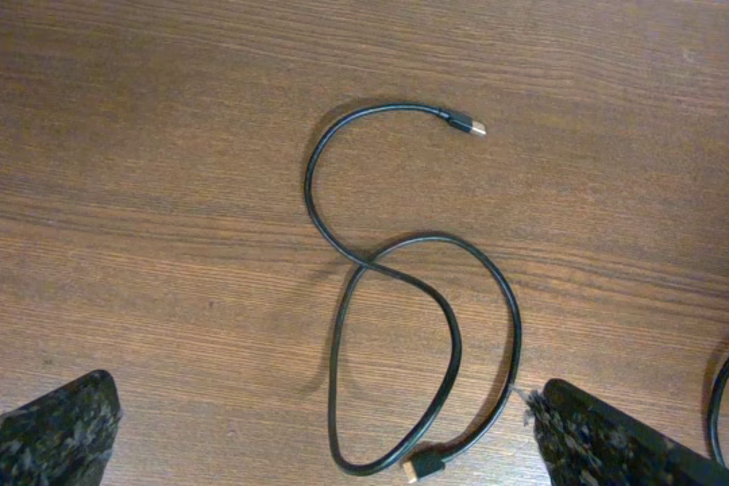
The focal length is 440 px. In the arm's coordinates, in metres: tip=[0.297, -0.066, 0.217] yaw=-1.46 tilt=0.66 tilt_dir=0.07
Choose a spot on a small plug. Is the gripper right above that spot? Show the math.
Small plug: at (424, 465)
Spot straight below the gripper: (326, 354)
Error right in the picture ~ 0.069 m
Error up in the picture ~ -0.074 m
Picture right, in the arm's axes = (cos(yaw), sin(yaw)) = (cos(-1.46), sin(-1.46)) = (0.111, -0.994)
Picture up, in the arm's axes = (-sin(yaw), cos(yaw)) = (0.994, 0.111)
Move = error right * picture right + error up * picture up = 0.069 * (0.111, -0.994) + (-0.074) * (0.994, 0.111) = (-0.066, -0.077) m
New position = tip + move = (0.297, -0.066) + (-0.066, -0.077) = (0.231, -0.143) m
Distance to move = sqrt((-0.066)**2 + (-0.077)**2) = 0.101 m
Lined up (within 0.02 m)? 0.101 >= 0.02, so no
